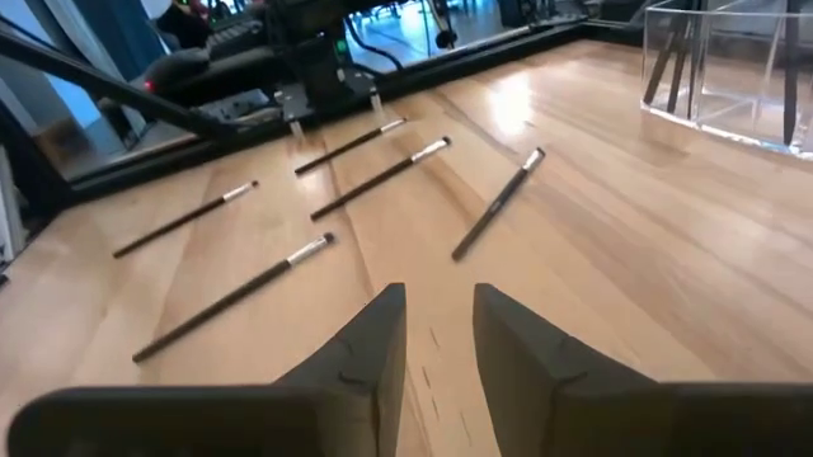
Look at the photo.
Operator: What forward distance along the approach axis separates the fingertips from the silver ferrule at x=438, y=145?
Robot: The forward offset of the silver ferrule at x=438, y=145 from the gripper's fingertips along the approach axis is 29.1 centimeters.
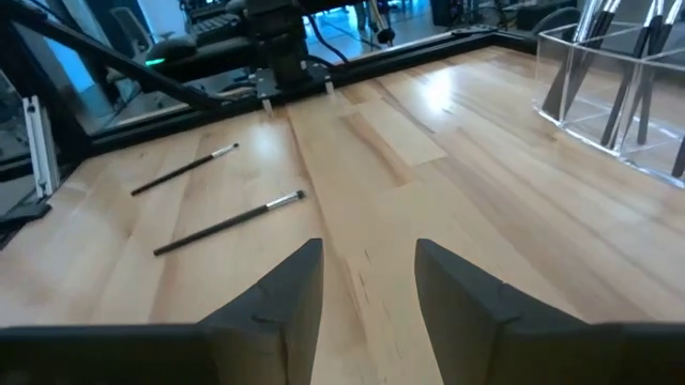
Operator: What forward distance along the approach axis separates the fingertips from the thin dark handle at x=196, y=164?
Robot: The forward offset of the thin dark handle at x=196, y=164 from the gripper's fingertips along the approach axis is 32.9 centimeters.
